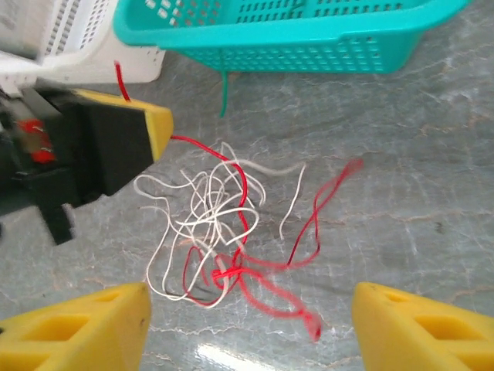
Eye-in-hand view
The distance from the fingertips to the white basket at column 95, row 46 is 263 mm.
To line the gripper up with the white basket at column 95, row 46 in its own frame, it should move 135 mm to the left and 65 mm up.
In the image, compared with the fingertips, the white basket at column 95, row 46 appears higher.
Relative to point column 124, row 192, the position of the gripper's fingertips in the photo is lower.
